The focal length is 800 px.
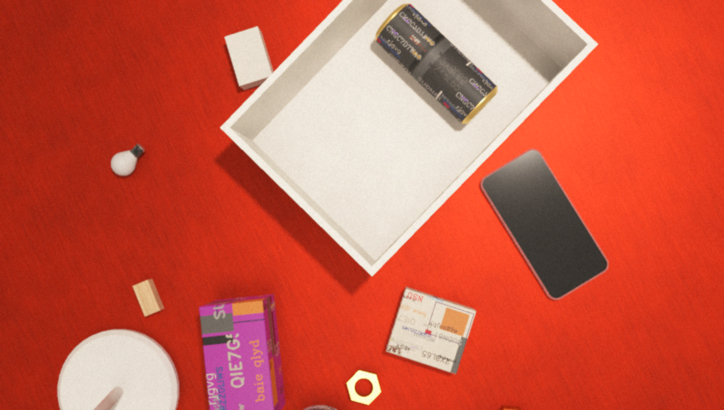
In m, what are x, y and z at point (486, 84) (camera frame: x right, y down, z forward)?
(0.126, -0.122, 0.810)

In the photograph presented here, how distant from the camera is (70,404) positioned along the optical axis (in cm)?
85.6

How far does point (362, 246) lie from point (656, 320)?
32.2 cm

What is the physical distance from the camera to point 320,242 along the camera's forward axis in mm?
865

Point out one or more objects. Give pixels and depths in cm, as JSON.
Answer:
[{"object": "box", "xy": [430, 330], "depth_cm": 83.0}, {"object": "nut", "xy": [360, 395], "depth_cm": 84.6}, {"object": "phone", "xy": [544, 224], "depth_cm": 84.7}, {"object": "bulb", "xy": [126, 161], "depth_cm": 85.4}]

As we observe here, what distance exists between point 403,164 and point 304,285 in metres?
0.170

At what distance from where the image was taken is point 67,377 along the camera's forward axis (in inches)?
33.72

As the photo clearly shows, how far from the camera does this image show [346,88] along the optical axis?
2.838ft

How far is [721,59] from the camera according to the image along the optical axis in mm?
850

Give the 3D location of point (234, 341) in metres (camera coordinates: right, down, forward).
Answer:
(-0.127, 0.135, 0.793)

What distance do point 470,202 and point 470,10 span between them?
20.7cm

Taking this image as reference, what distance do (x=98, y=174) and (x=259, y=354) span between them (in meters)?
0.276

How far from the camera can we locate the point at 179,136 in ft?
2.872

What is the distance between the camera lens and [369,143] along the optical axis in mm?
863

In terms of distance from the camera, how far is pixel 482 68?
85.9 centimetres
